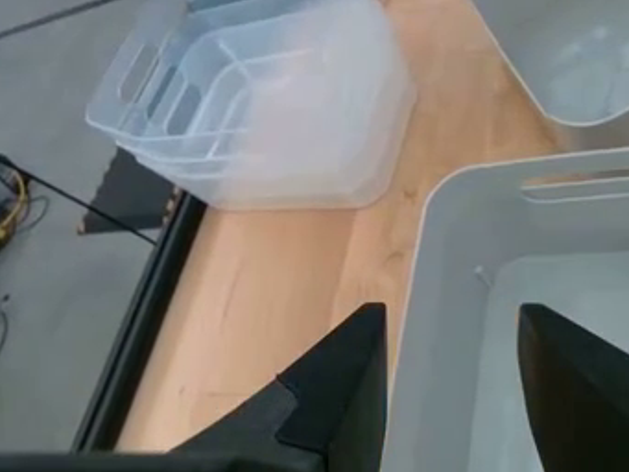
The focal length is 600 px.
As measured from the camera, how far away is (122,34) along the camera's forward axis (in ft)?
9.28

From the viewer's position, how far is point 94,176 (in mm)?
2336

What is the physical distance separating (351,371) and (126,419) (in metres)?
0.43

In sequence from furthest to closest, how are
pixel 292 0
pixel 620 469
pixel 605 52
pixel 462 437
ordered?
1. pixel 292 0
2. pixel 605 52
3. pixel 462 437
4. pixel 620 469

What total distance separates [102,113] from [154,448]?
0.789ft

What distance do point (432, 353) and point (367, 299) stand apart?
13.0 centimetres

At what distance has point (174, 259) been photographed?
20.13 inches

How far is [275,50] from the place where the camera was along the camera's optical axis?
515 mm

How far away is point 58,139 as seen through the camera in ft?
8.69

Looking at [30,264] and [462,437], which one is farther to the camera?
[30,264]

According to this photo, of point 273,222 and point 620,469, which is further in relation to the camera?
point 273,222

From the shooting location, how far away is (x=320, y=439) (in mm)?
61

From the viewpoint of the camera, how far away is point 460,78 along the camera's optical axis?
45.4 cm

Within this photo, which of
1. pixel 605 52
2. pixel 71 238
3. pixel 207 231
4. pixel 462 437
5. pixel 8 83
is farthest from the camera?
pixel 8 83

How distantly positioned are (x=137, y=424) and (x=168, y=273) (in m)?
0.12

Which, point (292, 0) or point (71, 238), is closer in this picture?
point (292, 0)

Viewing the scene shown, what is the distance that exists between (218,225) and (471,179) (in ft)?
0.94

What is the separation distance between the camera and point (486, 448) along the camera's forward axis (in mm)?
292

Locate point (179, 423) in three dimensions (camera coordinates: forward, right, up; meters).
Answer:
(0.432, -0.092, -0.130)

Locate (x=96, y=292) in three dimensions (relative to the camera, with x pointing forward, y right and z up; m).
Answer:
(2.044, -0.691, -0.182)

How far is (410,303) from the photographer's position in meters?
0.26

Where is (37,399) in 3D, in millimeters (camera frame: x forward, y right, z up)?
(1935, -826, -494)
